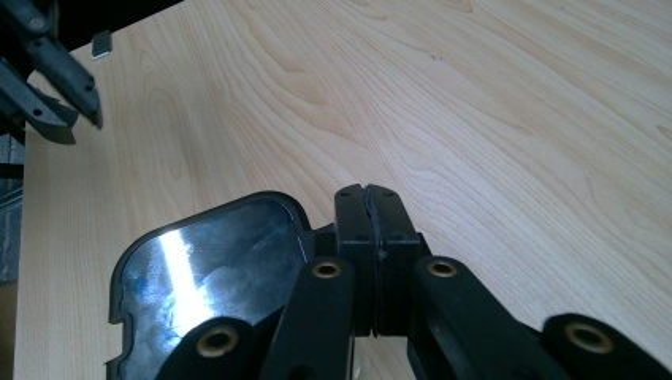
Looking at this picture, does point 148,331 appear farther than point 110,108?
No

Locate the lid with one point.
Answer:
(206, 277)

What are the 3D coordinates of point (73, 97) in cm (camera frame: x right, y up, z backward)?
(-12.8, 4.5, -16.8)

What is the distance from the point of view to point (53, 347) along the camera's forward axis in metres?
0.210

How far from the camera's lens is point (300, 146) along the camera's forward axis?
0.261 m

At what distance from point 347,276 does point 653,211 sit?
0.692 feet

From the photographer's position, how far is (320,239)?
0.092 meters

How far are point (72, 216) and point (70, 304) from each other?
7.5 centimetres

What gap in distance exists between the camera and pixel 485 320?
5.6 cm

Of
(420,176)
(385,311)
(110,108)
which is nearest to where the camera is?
(385,311)

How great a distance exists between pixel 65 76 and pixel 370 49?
22.6cm

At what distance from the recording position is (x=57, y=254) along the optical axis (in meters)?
0.248

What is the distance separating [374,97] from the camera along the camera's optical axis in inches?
10.80

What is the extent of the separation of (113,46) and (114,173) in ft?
0.648

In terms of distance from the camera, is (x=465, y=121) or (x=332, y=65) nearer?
(x=465, y=121)

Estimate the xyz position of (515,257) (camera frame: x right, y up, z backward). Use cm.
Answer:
(10.0, -3.7, -19.0)

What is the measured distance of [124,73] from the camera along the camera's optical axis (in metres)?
0.357

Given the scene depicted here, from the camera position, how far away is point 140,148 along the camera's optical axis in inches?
11.48
